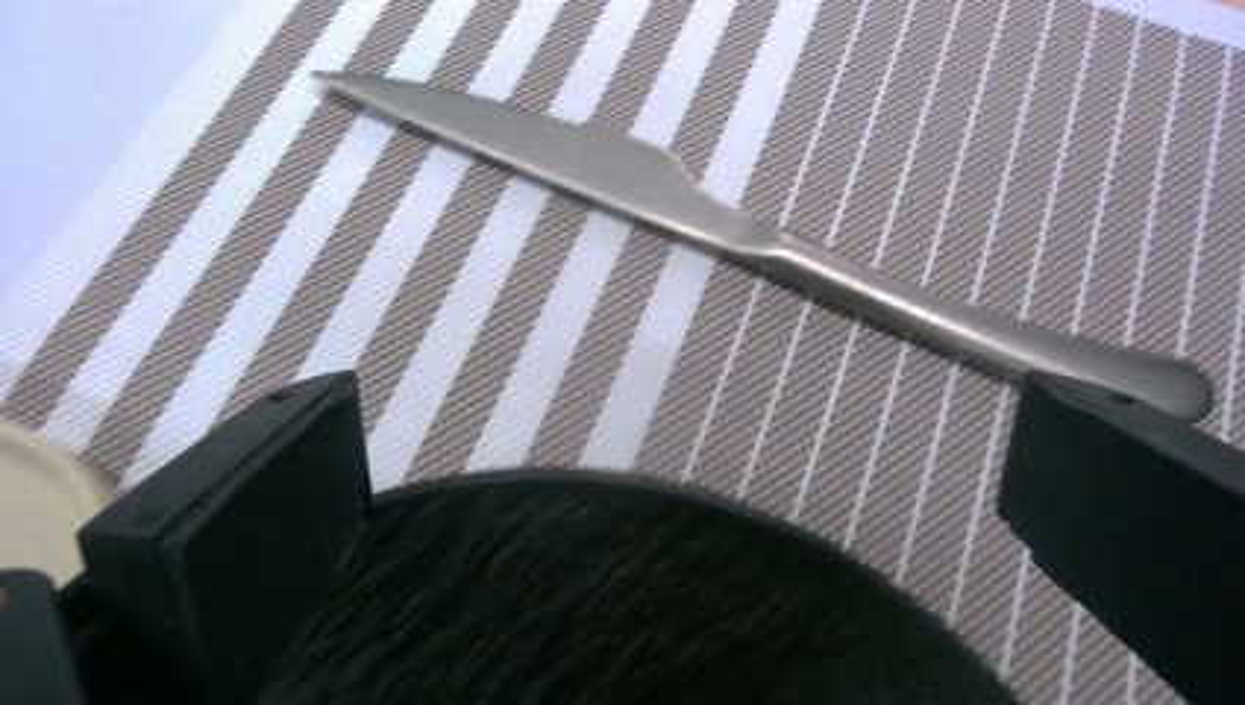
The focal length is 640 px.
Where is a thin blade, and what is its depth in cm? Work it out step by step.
Location: (606, 168)
Edges: (381, 77), (773, 234)
Span in pixels = sqrt((773 - 381)**2 + (234 - 77)**2) = 422 px
True span ~ 10.9 cm
Distance from the camera = focal length * true span / span in pixels = 640 * 10.9 / 422 = 16.5 cm
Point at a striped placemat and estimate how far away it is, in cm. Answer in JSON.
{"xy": [991, 142], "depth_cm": 17.2}
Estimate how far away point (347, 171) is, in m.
0.162
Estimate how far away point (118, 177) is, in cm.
15.9
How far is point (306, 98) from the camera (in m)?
0.168
